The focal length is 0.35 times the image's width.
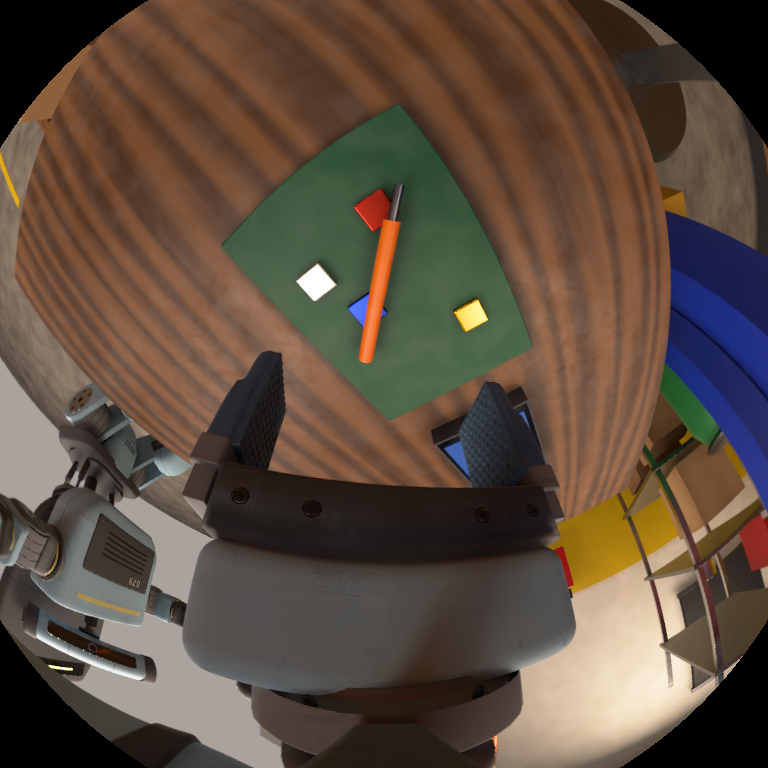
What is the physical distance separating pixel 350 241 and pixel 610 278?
0.30 m

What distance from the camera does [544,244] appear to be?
0.21 meters

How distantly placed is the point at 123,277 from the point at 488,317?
1.424ft

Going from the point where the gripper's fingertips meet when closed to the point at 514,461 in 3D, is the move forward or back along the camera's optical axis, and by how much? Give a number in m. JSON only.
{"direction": "back", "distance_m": 0.040}

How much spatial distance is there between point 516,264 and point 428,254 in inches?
3.67

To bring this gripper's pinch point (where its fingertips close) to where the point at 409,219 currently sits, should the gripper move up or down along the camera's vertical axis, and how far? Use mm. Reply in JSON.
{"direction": "up", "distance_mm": 142}

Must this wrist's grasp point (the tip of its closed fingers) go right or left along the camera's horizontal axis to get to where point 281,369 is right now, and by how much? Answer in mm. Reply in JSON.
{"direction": "left", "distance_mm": 45}

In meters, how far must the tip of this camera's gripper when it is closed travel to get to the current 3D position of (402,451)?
0.30

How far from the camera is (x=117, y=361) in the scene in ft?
0.93

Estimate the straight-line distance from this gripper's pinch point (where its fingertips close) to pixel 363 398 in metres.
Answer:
0.21

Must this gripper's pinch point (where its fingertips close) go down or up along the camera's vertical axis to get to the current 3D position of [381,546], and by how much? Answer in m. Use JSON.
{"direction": "down", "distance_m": 0.030}

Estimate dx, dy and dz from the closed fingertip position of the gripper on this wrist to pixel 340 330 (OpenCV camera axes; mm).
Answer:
(-41, -59, 131)

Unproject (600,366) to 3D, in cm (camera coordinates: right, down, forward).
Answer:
(31.7, -2.6, 30.9)

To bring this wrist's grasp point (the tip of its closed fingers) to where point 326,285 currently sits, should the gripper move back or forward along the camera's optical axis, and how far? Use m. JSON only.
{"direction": "forward", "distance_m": 0.095}

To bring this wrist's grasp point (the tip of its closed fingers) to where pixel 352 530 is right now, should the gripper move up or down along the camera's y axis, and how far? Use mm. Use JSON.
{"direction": "down", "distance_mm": 27}

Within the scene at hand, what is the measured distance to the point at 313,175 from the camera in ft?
0.55

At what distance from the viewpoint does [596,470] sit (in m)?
0.52

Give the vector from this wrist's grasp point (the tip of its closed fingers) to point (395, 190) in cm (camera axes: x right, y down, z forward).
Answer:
(1.0, -15.1, 3.6)

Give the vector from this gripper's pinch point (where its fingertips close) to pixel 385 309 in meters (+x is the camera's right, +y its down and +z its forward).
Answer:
(0.003, -0.075, 0.113)

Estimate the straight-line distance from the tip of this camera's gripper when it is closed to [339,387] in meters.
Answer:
0.20
